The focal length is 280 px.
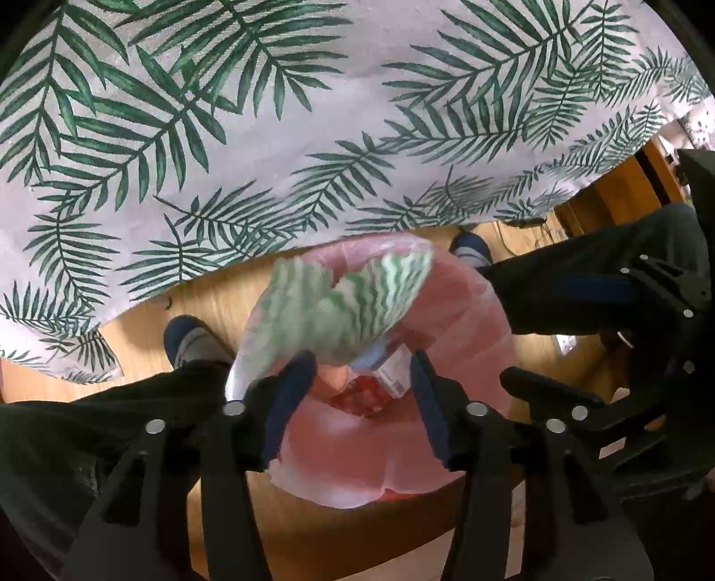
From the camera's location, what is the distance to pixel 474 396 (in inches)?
13.02

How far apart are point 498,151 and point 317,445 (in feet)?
1.180

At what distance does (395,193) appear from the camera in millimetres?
221

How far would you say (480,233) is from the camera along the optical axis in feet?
2.160

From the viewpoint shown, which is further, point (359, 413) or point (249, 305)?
point (249, 305)

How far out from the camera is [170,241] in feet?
0.556

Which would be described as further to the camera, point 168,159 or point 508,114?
point 508,114

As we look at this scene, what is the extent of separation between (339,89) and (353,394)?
492 millimetres

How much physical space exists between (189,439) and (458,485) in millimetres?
701

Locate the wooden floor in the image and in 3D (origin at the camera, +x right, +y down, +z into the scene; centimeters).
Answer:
(215, 300), at (-30.9, 2.0, 55.7)

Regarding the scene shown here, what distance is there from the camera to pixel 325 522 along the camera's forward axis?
18.30 inches

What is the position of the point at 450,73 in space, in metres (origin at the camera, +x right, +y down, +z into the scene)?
(0.050, -0.113, 0.103)

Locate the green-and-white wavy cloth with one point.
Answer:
(344,309)

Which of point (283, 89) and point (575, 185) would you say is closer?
point (283, 89)

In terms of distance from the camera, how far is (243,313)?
56.0cm

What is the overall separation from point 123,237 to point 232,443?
0.542 feet

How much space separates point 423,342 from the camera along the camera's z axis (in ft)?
1.575

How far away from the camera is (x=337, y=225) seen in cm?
24.0

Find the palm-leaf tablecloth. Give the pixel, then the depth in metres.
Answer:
(313,112), 0.116 metres

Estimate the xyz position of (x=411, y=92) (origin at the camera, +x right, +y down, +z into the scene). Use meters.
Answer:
(0.031, -0.106, 0.116)
